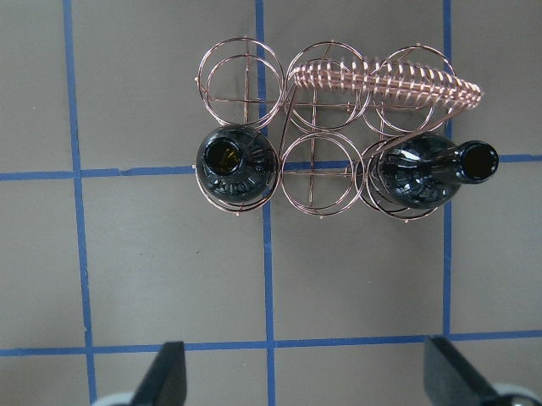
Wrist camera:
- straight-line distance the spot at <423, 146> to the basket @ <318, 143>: 7.4in.
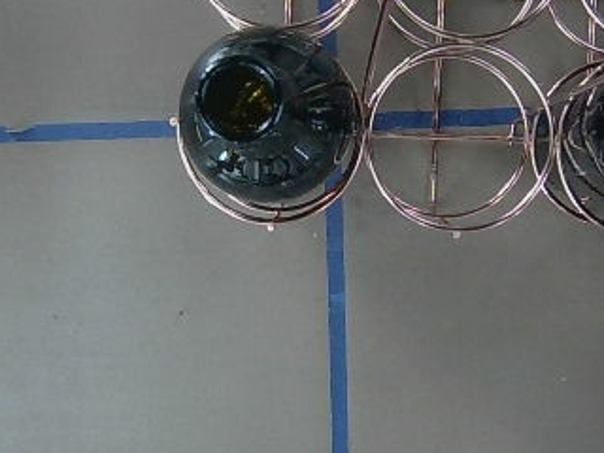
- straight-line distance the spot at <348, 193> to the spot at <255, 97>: 10.2in.
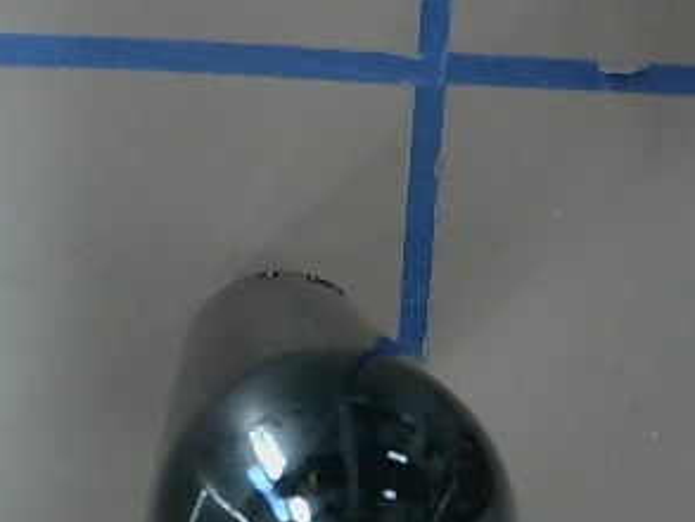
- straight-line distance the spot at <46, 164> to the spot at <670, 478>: 9.2in.
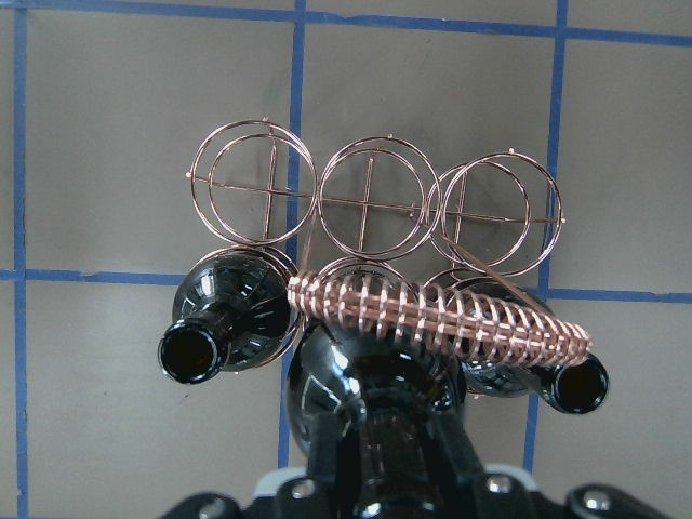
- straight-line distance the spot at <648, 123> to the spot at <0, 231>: 23.6in.
